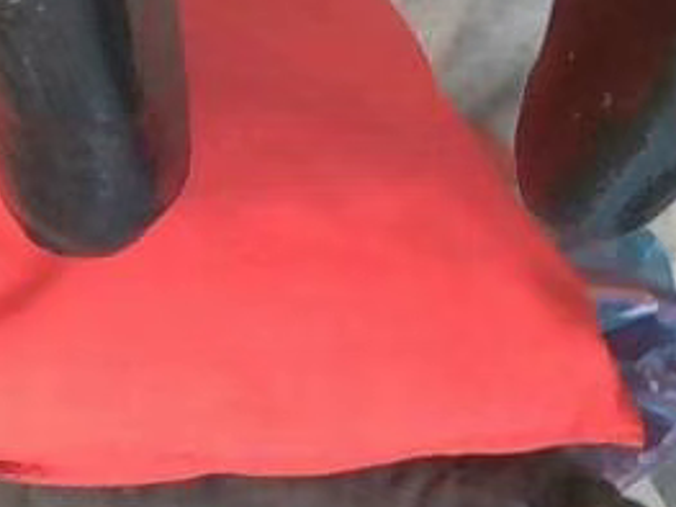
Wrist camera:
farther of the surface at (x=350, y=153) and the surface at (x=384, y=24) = surface at (x=384, y=24)
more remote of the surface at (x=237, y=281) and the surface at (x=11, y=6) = surface at (x=237, y=281)
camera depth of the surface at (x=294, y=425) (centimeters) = 27.0
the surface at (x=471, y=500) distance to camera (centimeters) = 32.0
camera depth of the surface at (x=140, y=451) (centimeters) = 25.7
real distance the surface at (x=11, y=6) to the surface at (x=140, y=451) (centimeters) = 20.9
